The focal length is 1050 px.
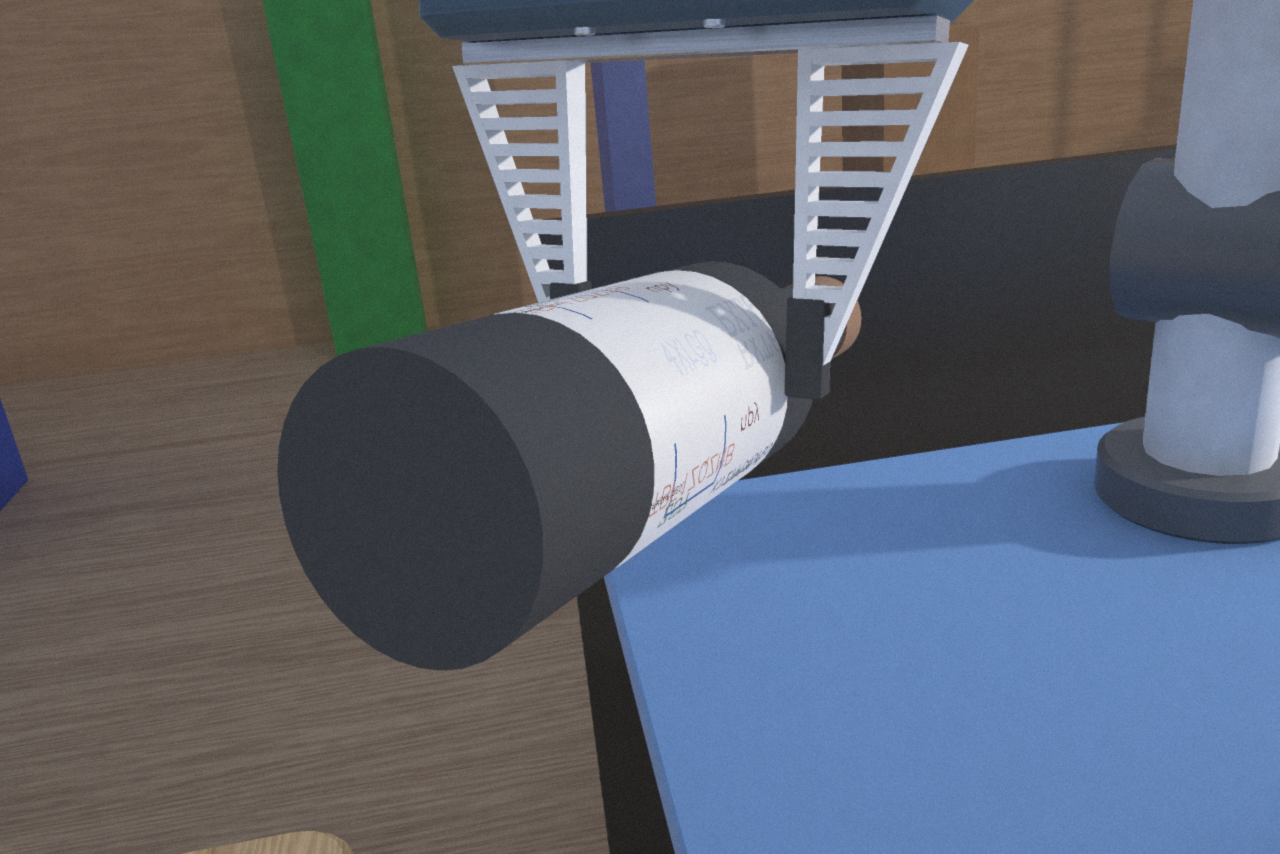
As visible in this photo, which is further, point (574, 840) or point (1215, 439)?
point (574, 840)

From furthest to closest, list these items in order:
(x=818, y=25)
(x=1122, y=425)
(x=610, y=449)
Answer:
1. (x=1122, y=425)
2. (x=818, y=25)
3. (x=610, y=449)

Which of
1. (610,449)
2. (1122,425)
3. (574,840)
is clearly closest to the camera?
(610,449)

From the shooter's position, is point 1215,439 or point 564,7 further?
point 1215,439

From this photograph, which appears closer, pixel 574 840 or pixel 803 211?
pixel 803 211

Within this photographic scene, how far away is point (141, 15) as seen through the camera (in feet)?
9.498

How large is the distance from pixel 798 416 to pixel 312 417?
139 mm

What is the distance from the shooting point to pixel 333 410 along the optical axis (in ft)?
0.620

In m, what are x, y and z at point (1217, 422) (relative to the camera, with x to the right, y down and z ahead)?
(0.353, -0.003, 0.644)

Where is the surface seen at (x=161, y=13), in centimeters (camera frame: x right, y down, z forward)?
(-131.7, -113.8, 290.2)

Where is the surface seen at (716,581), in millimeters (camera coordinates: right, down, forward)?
(48, 96, 658)

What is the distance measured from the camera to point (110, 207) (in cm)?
306.0

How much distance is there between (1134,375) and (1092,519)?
405 millimetres

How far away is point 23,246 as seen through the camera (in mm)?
3057

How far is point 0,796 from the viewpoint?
4.742ft

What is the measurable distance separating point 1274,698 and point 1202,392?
202 millimetres

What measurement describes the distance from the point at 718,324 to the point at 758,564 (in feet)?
1.451

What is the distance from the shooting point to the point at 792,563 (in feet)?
2.199

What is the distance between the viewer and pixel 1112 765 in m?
0.482

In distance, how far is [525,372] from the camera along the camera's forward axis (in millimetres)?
186

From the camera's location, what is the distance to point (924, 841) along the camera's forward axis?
0.450 m

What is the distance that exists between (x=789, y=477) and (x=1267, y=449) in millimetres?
308

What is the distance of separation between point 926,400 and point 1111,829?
1.949 feet
